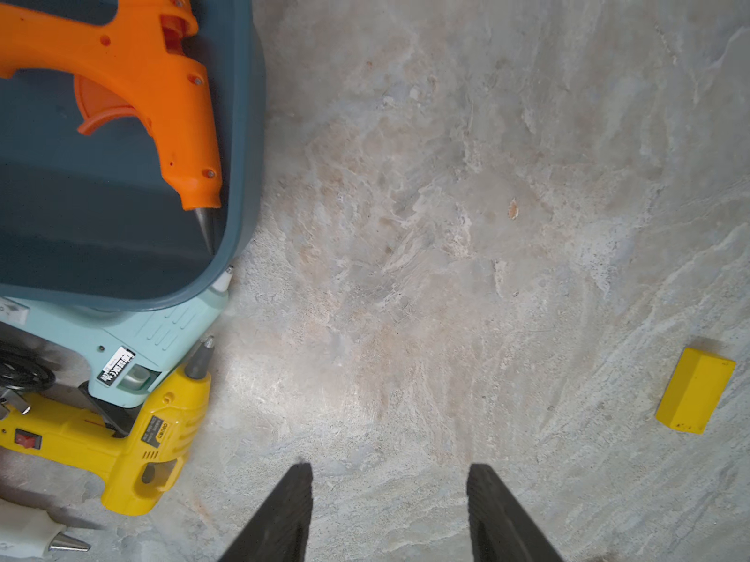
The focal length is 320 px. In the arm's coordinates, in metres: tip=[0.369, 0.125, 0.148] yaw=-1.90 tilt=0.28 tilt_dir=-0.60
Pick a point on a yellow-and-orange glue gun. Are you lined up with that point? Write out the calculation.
Yellow-and-orange glue gun: at (60, 432)
Going straight down, the gripper lands at: (376, 334)
Gap right in the picture ≈ -0.211 m
Gap up in the picture ≈ -0.055 m
Picture right, in the arm's axes = (cos(yaw), sin(yaw)) = (cos(-1.90), sin(-1.90)) = (-0.323, -0.946)
Picture up, in the arm's axes = (-sin(yaw), cos(yaw)) = (0.946, -0.323)
Move = gap right × picture right + gap up × picture up = -0.211 × (-0.323, -0.946) + (-0.055) × (0.946, -0.323) = (0.016, 0.217) m
New position = tip + move = (0.369, 0.125) + (0.016, 0.217) = (0.385, 0.342) m
Distance to move = √(0.016² + 0.217²) = 0.218 m
Lined up (within 0.02 m)? 0.218 ≥ 0.02, so no
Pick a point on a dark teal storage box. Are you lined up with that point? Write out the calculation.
Dark teal storage box: at (72, 227)
Going straight down, the gripper lands at: (376, 334)
Gap right in the picture ≈ -0.190 m
Gap up in the picture ≈ 0.070 m
Picture right, in the arm's axes = (cos(yaw), sin(yaw)) = (cos(-1.90), sin(-1.90)) = (-0.323, -0.946)
Picture up, in the arm's axes = (-sin(yaw), cos(yaw)) = (0.946, -0.323)
Move = gap right × picture right + gap up × picture up = -0.190 × (-0.323, -0.946) + 0.070 × (0.946, -0.323) = (0.128, 0.157) m
New position = tip + move = (0.369, 0.125) + (0.128, 0.157) = (0.497, 0.282) m
Distance to move = √(0.128² + 0.157²) = 0.203 m
Lined up (within 0.02 m)? 0.203 ≥ 0.02, so no
